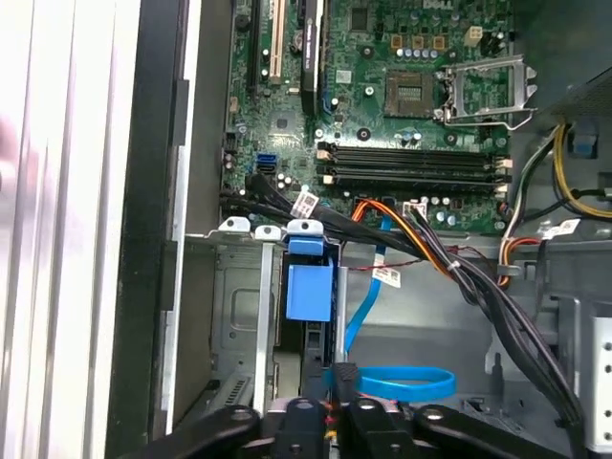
1. Distance, the spot at pixel (93, 280) to the spot at pixel (360, 163), in mm?
262
2. Not the pixel distance, the real one: how far is the spot at pixel (552, 144) from the spot at pixel (456, 303), in mm?
155
3. Depth of the spot at pixel (456, 303) from the viewer, in mm?
336
4. Find the real distance, not the image one, between the spot at pixel (54, 264) and the spot at pixel (349, 254). (Unit: mm)
272
5. Is the spot at pixel (373, 287) or the spot at pixel (552, 144) the nearer one?
spot at pixel (373, 287)
6. Please tell me the depth of the spot at pixel (54, 264) as seen from the camera. (Unit: mm)
348
7. The spot at pixel (93, 280) is how far from the camera, in mm?
346
